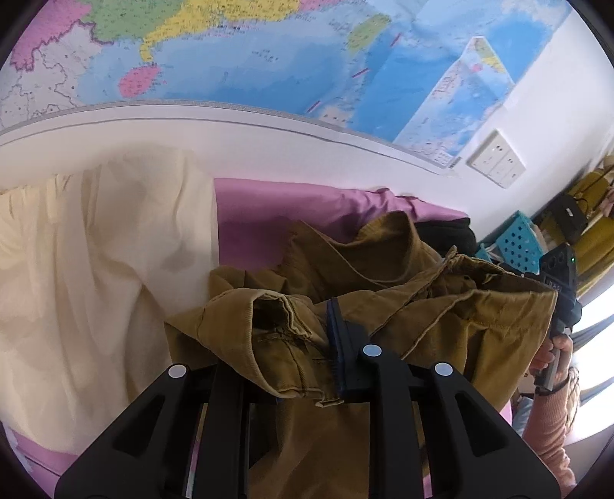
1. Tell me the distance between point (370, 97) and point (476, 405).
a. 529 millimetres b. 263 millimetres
b
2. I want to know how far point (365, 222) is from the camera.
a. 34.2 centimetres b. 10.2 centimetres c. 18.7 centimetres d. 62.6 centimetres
a
